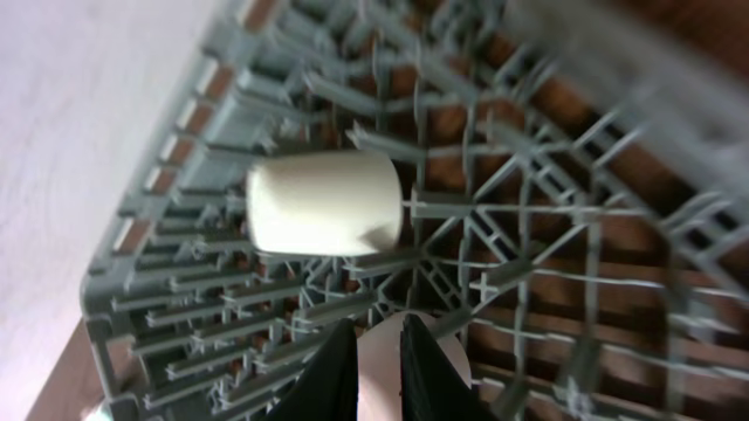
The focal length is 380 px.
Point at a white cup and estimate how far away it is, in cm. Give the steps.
Pixel: (323, 197)
Endpoints: (247, 203), (400, 203)
Apparent size = 400 - 247 = 153 px
Actual size ≈ 9.3 cm
Distance from the camera = focal length × actual size / apparent size = 380 × 9.3 / 153 = 23.1 cm
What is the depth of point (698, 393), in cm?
19.5
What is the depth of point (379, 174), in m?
0.23
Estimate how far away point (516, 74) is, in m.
0.24
